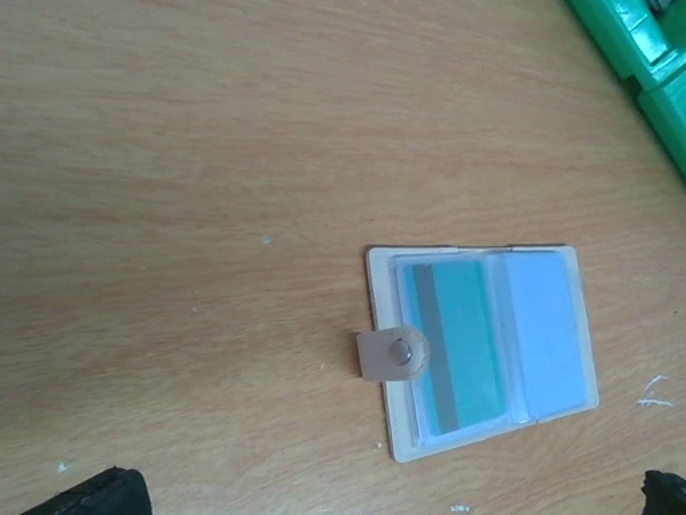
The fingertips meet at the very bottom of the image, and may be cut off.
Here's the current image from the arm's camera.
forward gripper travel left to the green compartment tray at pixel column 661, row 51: 34.3 centimeters.
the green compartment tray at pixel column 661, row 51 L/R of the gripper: Right.
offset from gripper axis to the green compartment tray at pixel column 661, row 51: Right 18.7 centimeters / up 7.9 centimeters.
